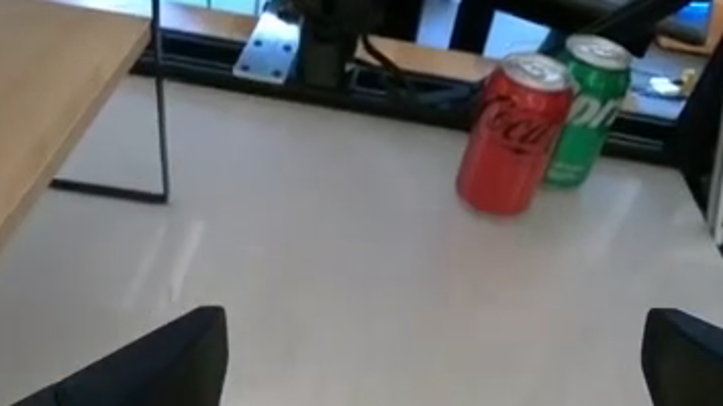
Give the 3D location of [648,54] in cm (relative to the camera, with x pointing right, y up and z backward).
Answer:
(35.2, 18.2, -81.9)

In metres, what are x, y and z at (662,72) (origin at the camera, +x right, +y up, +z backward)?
(0.350, 0.152, -0.777)

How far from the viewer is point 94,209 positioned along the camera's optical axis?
47.3 cm

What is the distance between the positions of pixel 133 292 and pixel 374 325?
15.7cm

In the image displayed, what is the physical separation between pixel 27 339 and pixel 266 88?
32.3 cm

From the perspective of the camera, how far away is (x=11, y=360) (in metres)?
0.368

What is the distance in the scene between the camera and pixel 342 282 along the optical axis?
1.493ft

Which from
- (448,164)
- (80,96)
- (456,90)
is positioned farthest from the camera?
(456,90)

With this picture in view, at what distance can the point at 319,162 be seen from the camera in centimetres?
55.8

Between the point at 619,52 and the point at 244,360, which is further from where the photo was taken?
the point at 619,52

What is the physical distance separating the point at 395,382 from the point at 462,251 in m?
0.136

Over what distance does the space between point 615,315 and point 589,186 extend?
6.13 inches

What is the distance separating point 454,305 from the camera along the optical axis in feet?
1.495

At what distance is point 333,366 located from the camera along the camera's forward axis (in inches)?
15.76

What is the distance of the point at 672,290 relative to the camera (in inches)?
19.80

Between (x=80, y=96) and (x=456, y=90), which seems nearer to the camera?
(x=80, y=96)

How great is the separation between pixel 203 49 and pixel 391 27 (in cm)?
32.0

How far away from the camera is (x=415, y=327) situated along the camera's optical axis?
434mm

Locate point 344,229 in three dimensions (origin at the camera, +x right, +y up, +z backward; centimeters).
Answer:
(-1.3, -2.0, -49.9)

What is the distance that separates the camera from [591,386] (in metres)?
0.418

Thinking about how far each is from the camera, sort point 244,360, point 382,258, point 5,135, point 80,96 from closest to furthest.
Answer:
point 5,135 < point 80,96 < point 244,360 < point 382,258

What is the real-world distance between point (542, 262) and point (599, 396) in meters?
0.120

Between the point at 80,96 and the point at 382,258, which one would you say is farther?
the point at 382,258
